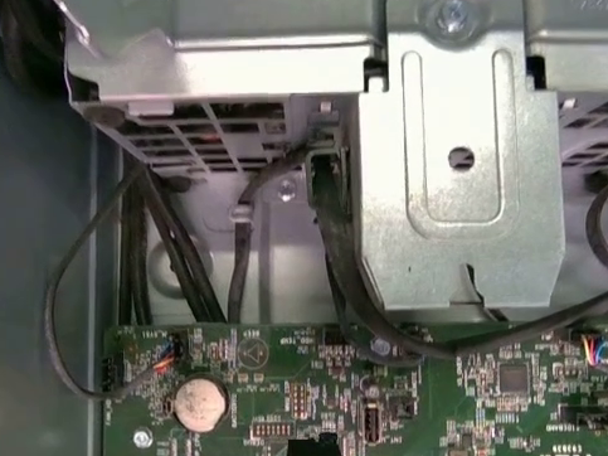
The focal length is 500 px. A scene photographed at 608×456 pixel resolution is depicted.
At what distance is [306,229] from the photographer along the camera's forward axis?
216 mm

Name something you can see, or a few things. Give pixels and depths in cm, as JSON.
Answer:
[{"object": "motherboard", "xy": [490, 451], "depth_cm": 19.2}]

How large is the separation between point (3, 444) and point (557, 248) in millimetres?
154

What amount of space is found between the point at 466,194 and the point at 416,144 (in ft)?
0.056

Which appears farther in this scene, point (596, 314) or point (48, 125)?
point (596, 314)

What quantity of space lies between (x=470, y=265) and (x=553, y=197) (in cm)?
2.6

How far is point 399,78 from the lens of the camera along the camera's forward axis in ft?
0.408

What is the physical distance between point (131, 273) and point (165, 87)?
11.0 centimetres

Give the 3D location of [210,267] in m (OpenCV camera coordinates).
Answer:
(-0.041, 0.017, 0.216)

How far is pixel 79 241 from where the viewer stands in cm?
17.1

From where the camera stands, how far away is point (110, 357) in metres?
0.188

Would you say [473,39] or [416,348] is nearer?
[473,39]

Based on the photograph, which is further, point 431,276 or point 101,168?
point 101,168

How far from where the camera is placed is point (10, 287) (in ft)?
0.454

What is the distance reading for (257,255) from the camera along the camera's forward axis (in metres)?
0.215

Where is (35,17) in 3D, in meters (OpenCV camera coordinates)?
(-0.064, -0.051, 0.119)

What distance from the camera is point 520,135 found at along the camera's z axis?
4.83 inches

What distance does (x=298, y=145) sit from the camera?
0.560ft
